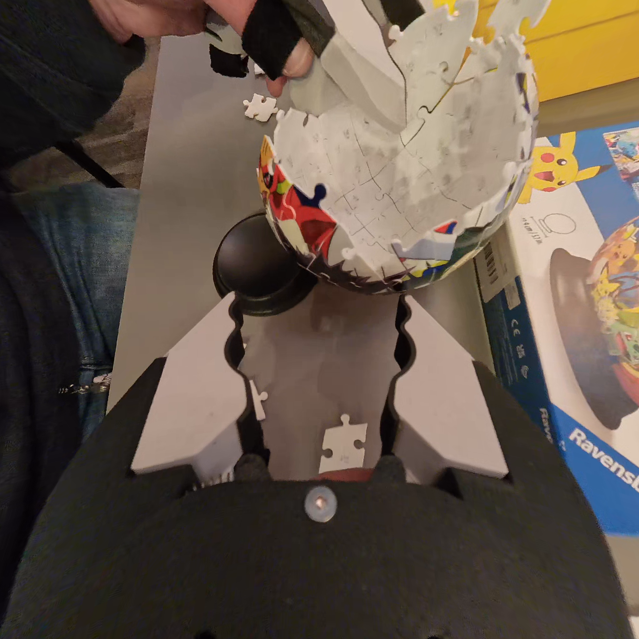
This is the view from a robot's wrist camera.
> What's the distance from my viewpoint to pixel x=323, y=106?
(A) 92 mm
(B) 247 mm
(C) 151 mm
C
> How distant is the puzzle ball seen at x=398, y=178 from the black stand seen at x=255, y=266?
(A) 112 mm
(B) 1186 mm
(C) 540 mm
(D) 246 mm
A
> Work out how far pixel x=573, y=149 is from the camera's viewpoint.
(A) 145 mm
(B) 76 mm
A
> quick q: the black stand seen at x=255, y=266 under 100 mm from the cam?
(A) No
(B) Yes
A
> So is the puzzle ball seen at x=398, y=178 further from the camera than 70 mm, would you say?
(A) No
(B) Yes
B
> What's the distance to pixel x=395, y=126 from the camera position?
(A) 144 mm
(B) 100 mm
A
